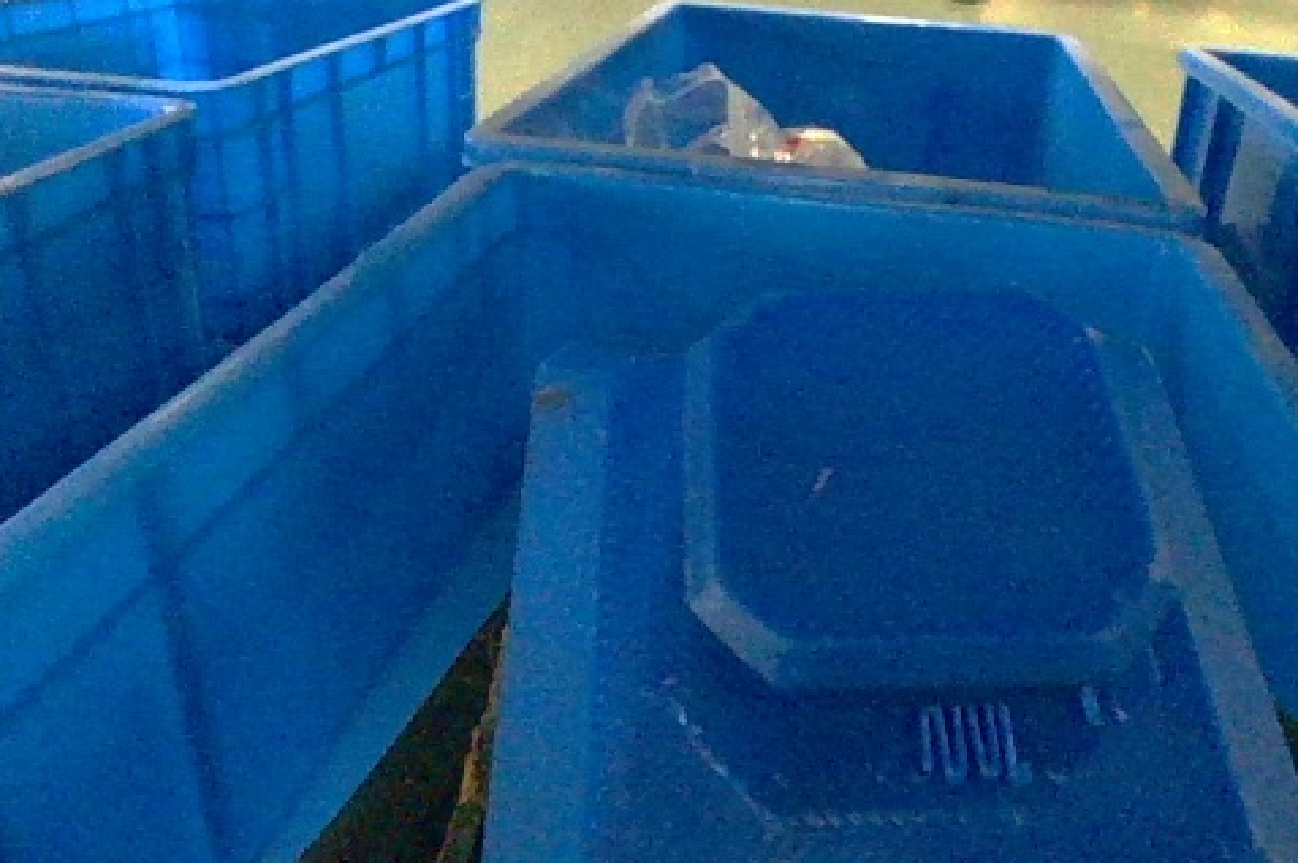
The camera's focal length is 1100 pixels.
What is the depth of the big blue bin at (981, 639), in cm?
6.7
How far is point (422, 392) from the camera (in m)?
0.417
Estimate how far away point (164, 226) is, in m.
0.540
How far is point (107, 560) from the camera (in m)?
0.250
